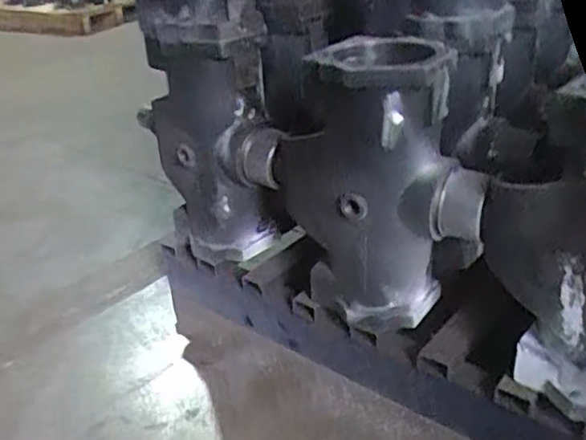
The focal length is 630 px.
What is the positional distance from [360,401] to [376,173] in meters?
0.394

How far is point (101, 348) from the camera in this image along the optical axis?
1.149 meters

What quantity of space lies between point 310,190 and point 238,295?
0.241 meters

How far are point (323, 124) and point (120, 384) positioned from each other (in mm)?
562

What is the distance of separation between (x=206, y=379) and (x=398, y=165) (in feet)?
1.654

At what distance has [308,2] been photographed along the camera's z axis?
40.96 inches

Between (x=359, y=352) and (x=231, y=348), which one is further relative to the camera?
(x=231, y=348)

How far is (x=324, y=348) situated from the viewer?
1044 mm

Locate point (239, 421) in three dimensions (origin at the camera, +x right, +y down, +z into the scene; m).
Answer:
(-0.085, 0.323, 1.004)

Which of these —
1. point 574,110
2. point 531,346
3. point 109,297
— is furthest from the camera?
point 109,297

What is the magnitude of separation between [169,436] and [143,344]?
0.227m

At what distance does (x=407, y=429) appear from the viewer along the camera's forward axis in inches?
37.68

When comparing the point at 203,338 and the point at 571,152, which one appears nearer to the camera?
the point at 571,152

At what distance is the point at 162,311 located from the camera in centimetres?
121.7

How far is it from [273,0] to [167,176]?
47.6 centimetres

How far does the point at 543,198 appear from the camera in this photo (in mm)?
733

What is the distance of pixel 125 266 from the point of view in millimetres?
1289

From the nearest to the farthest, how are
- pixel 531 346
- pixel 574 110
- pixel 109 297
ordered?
pixel 574 110, pixel 531 346, pixel 109 297

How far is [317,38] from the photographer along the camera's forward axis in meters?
1.090

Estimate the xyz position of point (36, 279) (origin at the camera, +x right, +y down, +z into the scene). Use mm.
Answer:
(-553, 129, 1354)

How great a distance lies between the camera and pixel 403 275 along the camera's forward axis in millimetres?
924

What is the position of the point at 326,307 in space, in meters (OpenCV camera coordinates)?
(0.055, 0.143, 1.028)
